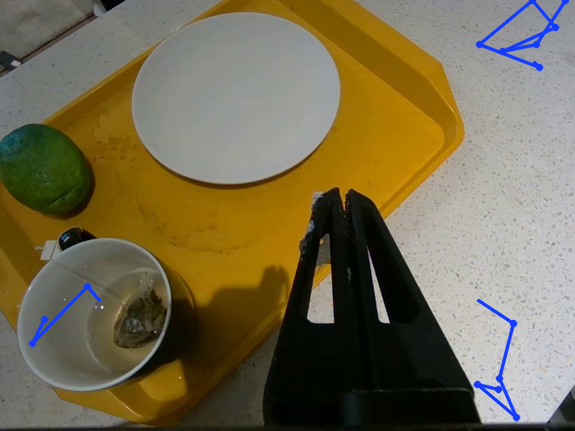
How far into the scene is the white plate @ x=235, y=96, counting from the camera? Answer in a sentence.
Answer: By my estimate, the white plate @ x=235, y=96 is 39.5 centimetres from the camera.
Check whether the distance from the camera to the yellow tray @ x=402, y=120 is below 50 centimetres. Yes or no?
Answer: Yes.
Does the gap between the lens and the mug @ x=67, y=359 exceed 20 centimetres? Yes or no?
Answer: Yes.
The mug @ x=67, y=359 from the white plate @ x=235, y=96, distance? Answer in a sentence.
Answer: The distance of the mug @ x=67, y=359 from the white plate @ x=235, y=96 is about 27.0 centimetres.
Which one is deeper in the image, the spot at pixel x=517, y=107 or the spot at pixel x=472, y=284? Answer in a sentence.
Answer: Seen from the camera, of the spot at pixel x=472, y=284 and the spot at pixel x=517, y=107 the further one is the spot at pixel x=517, y=107.
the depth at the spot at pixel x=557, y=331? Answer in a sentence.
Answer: The spot at pixel x=557, y=331 is at a depth of 30.7 centimetres.
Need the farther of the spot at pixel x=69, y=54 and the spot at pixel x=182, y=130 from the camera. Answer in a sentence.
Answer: Checking the spot at pixel x=69, y=54 against the spot at pixel x=182, y=130, the farther from the camera turns out to be the spot at pixel x=69, y=54.
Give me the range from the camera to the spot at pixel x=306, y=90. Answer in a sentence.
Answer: The range from the camera to the spot at pixel x=306, y=90 is 39.4 centimetres.
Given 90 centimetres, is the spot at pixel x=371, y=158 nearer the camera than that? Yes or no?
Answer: Yes.
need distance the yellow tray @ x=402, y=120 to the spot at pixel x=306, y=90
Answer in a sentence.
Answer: Between the yellow tray @ x=402, y=120 and the spot at pixel x=306, y=90, the distance is 10.2 centimetres.
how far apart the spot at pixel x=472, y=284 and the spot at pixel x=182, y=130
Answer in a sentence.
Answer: The segment joining the spot at pixel x=472, y=284 and the spot at pixel x=182, y=130 has a length of 30.0 centimetres.
